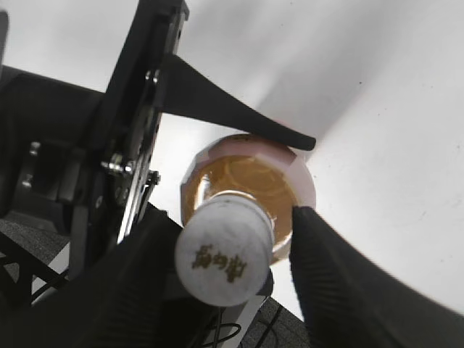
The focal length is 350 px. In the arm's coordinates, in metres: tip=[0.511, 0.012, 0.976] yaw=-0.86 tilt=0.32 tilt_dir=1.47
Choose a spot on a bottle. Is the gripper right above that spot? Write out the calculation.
Bottle: pixel (242, 185)
Where the gripper would land: (230, 235)
Error right in the image ≈ 0.001 m
Error up in the image ≈ 0.011 m
Image right, in the arm's axes = (cos(yaw), sin(yaw)) = (cos(-0.86), sin(-0.86)) = (0.652, -0.758)
Image up, in the arm's axes = (-sin(yaw), cos(yaw)) = (0.758, 0.652)
Move = error right * image right + error up * image up = 0.001 * (0.652, -0.758) + 0.011 * (0.758, 0.652) = (0.009, 0.006) m
New position = tip + move = (0.511, 0.012) + (0.009, 0.006) = (0.520, 0.018) m
Length of the move = sqrt(0.009^2 + 0.006^2) = 0.011 m
Lined up (within 0.02 m)? 0.011 < 0.02, so yes
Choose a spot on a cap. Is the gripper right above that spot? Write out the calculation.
Cap: pixel (225, 244)
Where the gripper would land: (230, 235)
Error right in the image ≈ 0.002 m
Error up in the image ≈ 0.005 m, after correcting for the viewing angle (in raw pixels, the point is below the landing spot)
Image right, in the arm's axes = (cos(yaw), sin(yaw)) = (cos(-0.86), sin(-0.86)) = (0.652, -0.758)
Image up, in the arm's axes = (-sin(yaw), cos(yaw)) = (0.758, 0.652)
Move = error right * image right + error up * image up = 0.002 * (0.652, -0.758) + 0.005 * (0.758, 0.652) = (0.005, 0.002) m
New position = tip + move = (0.511, 0.012) + (0.005, 0.002) = (0.516, 0.014) m
Length of the move = sqrt(0.005^2 + 0.002^2) = 0.005 m
Lined up (within 0.02 m)? 0.005 < 0.02, so yes
